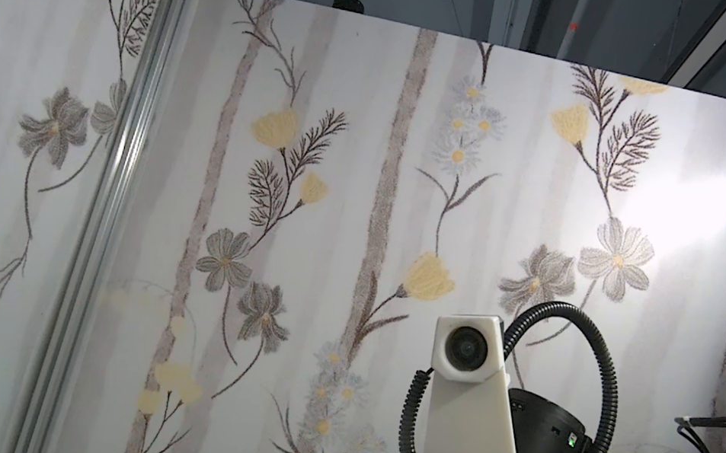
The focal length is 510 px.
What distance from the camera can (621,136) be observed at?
804 millimetres

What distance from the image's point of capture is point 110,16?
844 mm

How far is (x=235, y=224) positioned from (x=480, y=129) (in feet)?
1.372

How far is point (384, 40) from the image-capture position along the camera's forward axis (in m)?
0.895

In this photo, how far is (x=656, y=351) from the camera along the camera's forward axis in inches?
28.34

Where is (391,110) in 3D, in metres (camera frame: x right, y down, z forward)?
(0.049, -0.169, 0.865)

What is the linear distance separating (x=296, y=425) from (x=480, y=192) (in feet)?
1.455

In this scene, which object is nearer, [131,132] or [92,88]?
[92,88]

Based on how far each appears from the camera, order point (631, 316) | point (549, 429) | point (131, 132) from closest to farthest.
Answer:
point (549, 429) → point (631, 316) → point (131, 132)

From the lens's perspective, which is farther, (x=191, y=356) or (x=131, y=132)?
(x=131, y=132)

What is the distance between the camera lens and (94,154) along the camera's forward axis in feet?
2.830

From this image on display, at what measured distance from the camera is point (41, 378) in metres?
0.807

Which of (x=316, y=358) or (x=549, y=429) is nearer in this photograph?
(x=549, y=429)

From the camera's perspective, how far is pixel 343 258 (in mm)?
815

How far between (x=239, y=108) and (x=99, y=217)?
0.287 meters

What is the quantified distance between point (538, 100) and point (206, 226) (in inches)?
22.26

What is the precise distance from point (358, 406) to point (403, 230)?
267 millimetres

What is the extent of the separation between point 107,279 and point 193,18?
0.446 meters

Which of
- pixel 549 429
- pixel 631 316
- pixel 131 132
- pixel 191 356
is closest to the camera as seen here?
pixel 549 429

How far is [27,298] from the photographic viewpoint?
777 mm

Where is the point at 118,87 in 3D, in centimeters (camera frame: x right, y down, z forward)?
(-39.6, -20.4, 88.4)

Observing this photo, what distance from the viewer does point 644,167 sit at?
0.788 metres

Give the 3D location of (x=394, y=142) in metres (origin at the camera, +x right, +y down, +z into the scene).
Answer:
(0.053, -0.119, 0.851)
